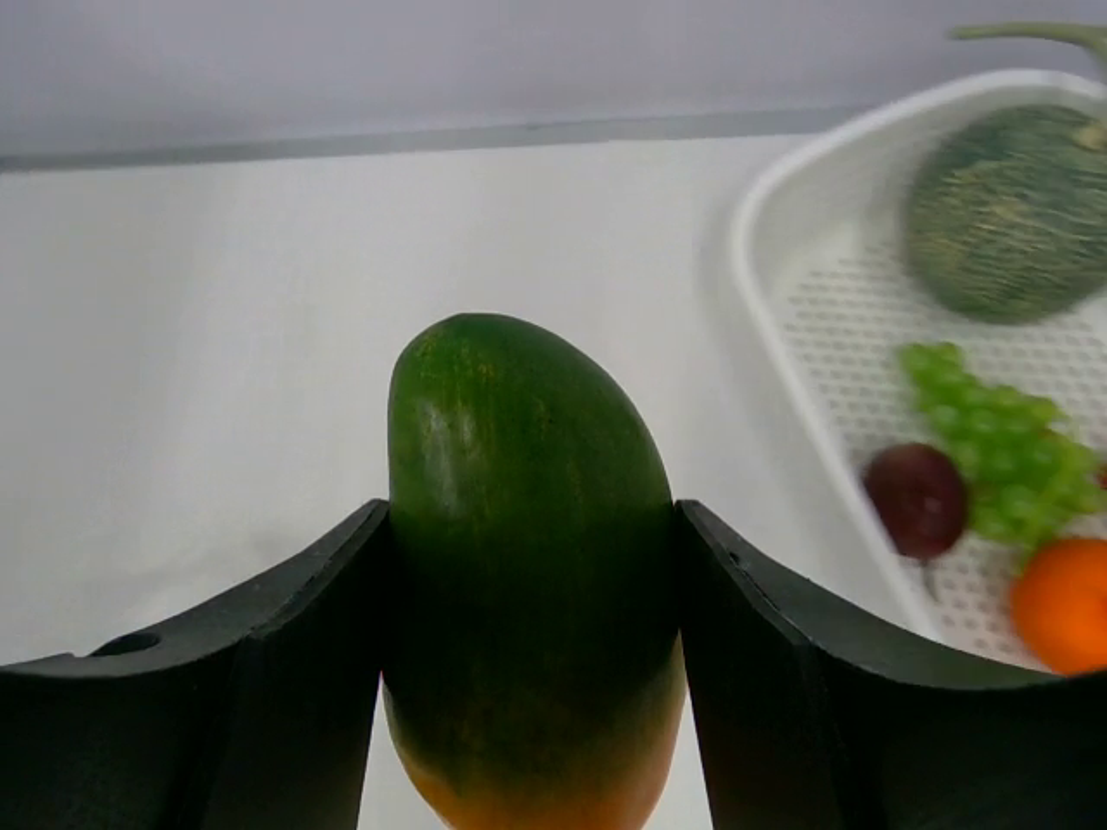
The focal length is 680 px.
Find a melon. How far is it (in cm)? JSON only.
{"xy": [537, 666], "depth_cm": 11.0}
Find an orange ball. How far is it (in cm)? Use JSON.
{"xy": [1059, 597], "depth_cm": 34.0}
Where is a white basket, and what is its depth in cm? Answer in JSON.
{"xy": [827, 298], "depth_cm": 46.2}
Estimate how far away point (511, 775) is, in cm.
11.0
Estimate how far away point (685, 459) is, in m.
0.451
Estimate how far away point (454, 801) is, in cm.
11.4
